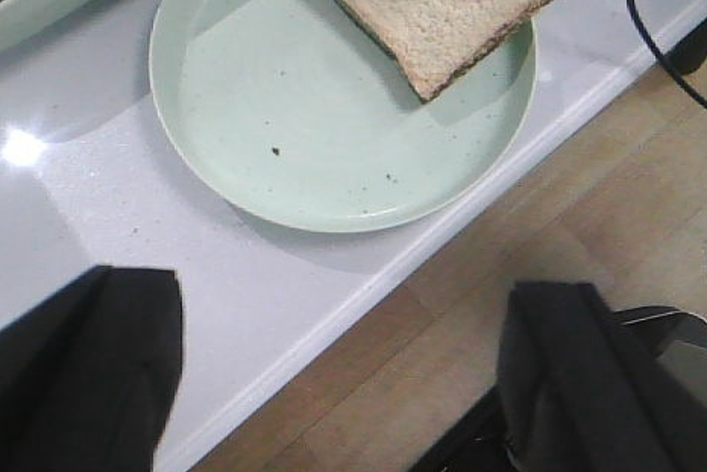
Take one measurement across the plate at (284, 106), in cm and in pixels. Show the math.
Physical size ≈ 17.7 cm
Edges: (161, 5), (490, 168)
Size in pixels = sqrt((490 - 161)^2 + (168 - 5)^2) = 367 px
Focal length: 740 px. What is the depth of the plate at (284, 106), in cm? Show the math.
Depth = focal length * physical size / size in pixels = 740 * 17.7 / 367 = 35.7 cm
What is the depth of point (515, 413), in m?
0.102
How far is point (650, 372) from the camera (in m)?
0.088
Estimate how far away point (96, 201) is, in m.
0.354
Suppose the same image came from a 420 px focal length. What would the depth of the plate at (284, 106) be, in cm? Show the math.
Depth = focal length * physical size / size in pixels = 420 * 17.7 / 367 = 20.3 cm
